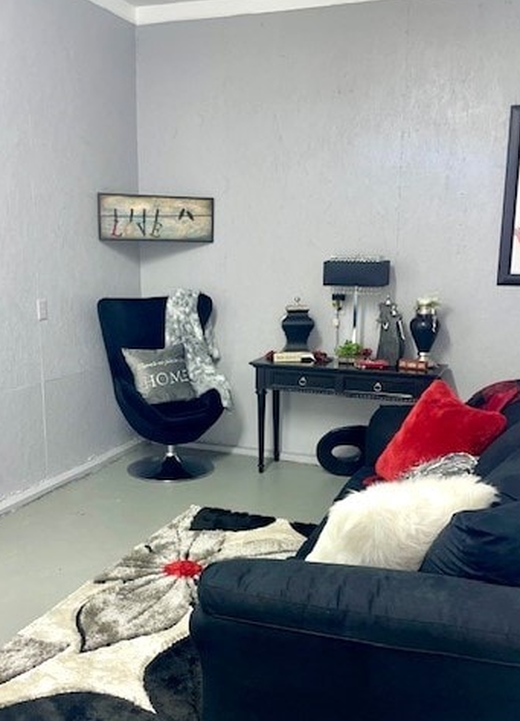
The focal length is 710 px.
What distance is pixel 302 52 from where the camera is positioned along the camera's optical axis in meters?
4.37

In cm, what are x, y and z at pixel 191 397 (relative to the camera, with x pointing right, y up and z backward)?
(-43, -23, -445)

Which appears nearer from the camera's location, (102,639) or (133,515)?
(102,639)

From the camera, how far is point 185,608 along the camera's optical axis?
272cm

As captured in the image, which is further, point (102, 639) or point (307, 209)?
point (307, 209)

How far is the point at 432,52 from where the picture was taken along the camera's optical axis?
4111 mm

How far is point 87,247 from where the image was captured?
440 centimetres

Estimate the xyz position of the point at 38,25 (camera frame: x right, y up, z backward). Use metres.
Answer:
(-1.17, 1.78, -3.87)

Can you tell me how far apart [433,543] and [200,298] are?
10.6 ft

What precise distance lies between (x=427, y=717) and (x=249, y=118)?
3861 mm

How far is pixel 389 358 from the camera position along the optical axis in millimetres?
4167

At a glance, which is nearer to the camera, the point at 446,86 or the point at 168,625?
the point at 168,625

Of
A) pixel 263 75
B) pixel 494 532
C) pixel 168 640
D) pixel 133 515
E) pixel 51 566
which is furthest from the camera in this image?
pixel 263 75

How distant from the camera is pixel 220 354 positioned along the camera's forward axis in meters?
4.82

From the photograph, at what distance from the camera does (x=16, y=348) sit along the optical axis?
151 inches

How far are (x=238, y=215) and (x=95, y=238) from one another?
93 centimetres

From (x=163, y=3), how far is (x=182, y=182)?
1.08 metres

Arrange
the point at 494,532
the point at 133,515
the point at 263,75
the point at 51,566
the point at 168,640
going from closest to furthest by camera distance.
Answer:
the point at 494,532 → the point at 168,640 → the point at 51,566 → the point at 133,515 → the point at 263,75

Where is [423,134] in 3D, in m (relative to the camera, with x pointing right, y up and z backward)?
(0.94, 1.30, -4.19)

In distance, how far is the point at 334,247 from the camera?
175 inches

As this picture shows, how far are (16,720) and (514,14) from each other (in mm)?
4070

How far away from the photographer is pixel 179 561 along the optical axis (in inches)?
123

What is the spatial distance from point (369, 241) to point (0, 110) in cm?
217
